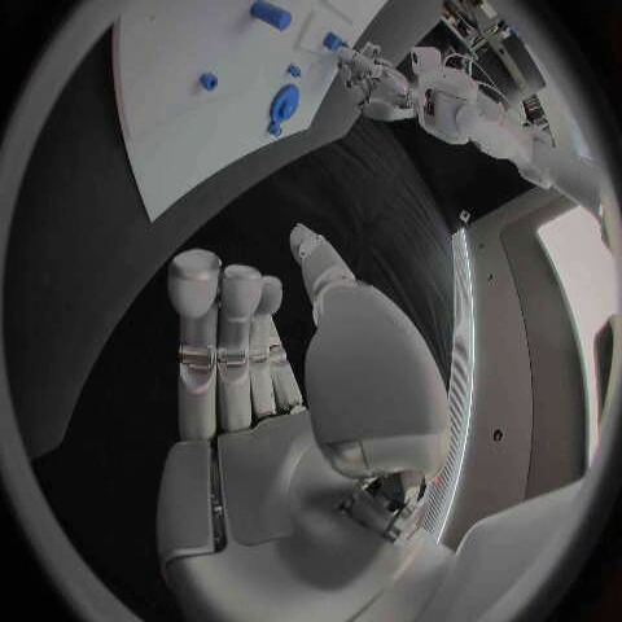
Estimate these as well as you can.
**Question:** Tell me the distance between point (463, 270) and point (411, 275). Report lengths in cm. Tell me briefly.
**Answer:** Straight line: 133.8 centimetres.

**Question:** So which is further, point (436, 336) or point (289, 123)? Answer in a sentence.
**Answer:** Point (436, 336) is further away.

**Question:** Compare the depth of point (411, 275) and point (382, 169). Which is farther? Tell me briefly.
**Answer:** Farther: point (382, 169)

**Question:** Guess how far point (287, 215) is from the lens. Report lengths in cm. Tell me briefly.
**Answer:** Close to 69.2 centimetres.

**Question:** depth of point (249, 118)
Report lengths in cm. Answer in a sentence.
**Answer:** That's 18.4 centimetres.

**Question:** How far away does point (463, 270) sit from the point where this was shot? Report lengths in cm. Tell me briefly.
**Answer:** Depth: 160.1 centimetres.

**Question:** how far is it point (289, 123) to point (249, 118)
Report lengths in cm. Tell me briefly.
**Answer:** Close to 12.3 centimetres.

